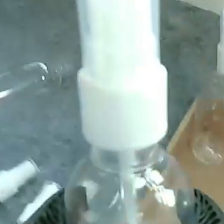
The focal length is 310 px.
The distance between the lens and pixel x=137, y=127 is 8 cm.
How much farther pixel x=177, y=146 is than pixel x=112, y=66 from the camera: 19 cm.
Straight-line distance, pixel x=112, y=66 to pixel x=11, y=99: 30 cm.
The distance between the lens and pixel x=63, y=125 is 33 cm.
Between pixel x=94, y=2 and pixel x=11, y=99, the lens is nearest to pixel x=94, y=2.
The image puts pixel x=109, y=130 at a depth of 8 cm.
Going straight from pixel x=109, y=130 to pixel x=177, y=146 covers 20 cm.
